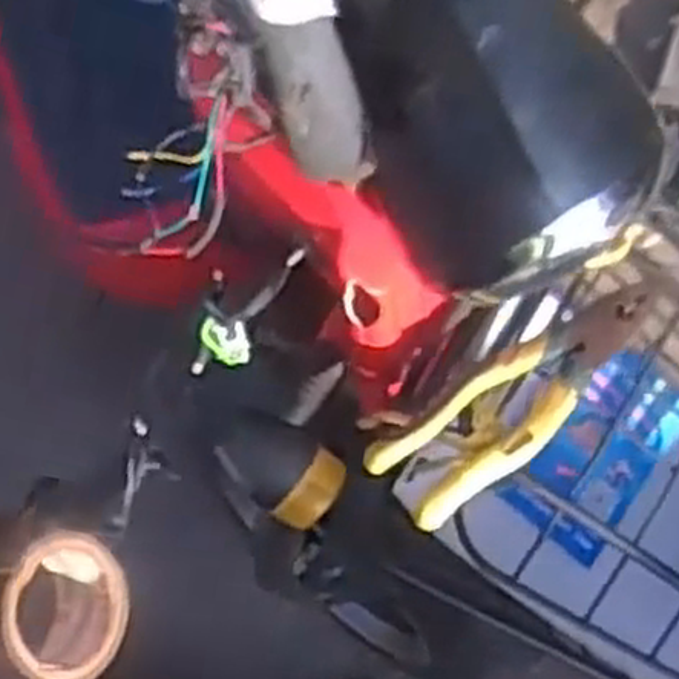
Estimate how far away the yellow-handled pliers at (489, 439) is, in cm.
61.8
